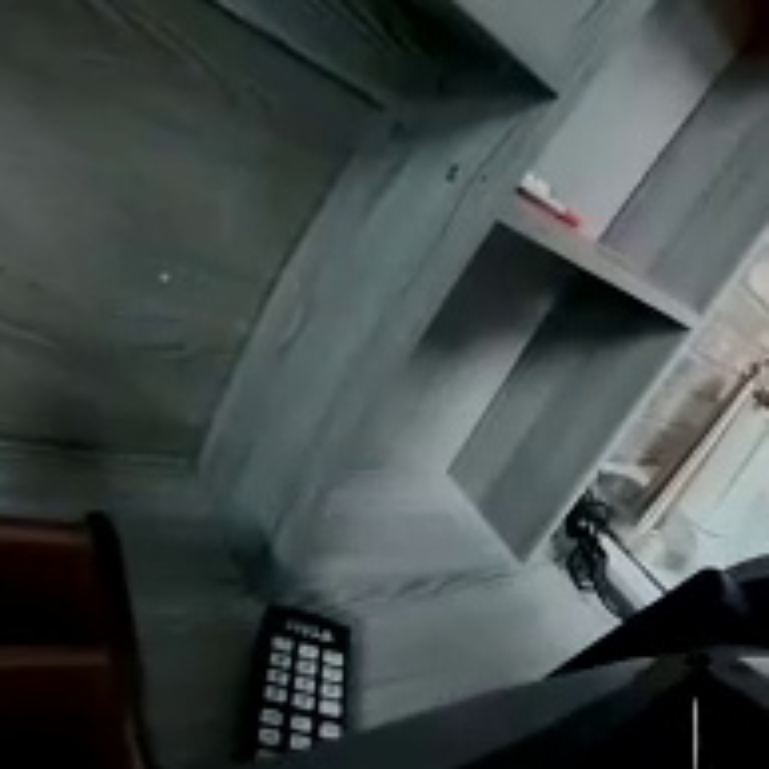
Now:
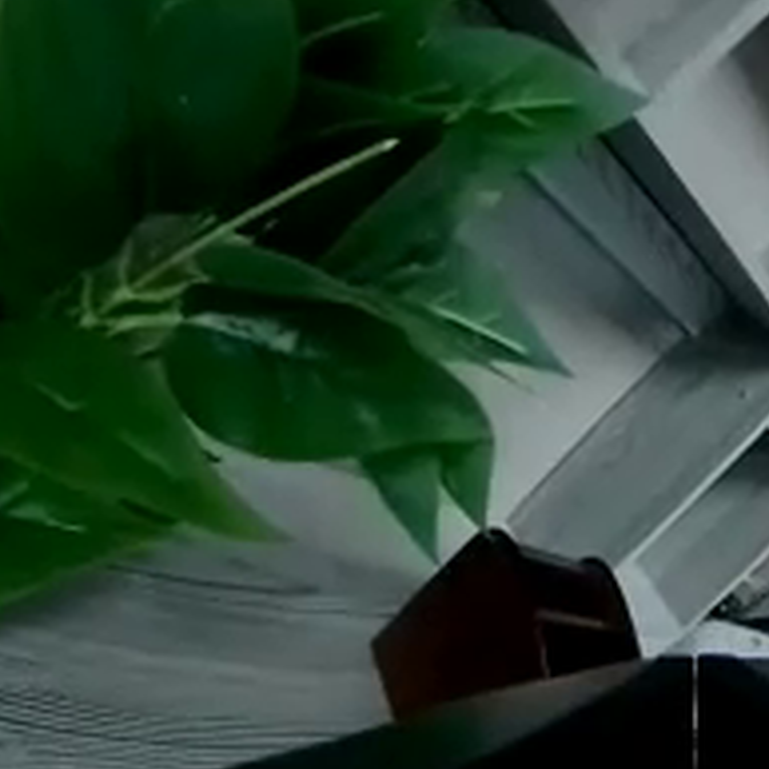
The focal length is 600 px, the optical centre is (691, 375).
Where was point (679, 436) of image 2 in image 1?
[365, 266]
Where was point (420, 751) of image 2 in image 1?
on the gripper
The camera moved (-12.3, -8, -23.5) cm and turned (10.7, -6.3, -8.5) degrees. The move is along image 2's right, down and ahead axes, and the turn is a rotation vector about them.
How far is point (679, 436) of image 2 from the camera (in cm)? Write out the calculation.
In image 1: (365, 266)
Lens distortion: too large to triangulate
Depth: about 55.6 cm
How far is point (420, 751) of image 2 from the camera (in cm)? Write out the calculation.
In image 1: it moves with the camera, so can't triangulate
Depth: about 5.9 cm
